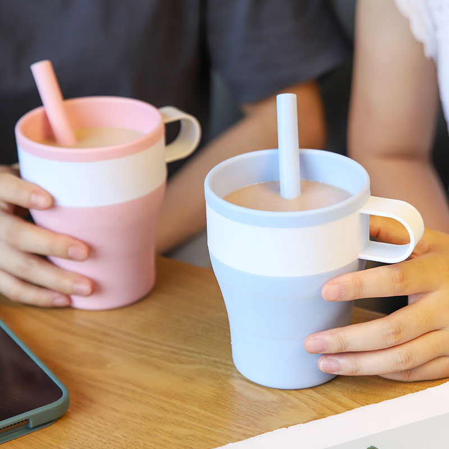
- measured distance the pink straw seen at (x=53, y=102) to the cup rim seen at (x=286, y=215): 211 mm
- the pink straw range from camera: 616 mm
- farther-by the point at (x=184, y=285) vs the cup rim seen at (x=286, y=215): 168 mm
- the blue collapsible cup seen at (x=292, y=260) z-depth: 488 mm
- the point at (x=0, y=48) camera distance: 842 mm
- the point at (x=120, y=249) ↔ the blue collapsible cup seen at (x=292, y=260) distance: 158 mm
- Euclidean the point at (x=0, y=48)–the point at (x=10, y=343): 357 mm
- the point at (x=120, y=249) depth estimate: 610 mm
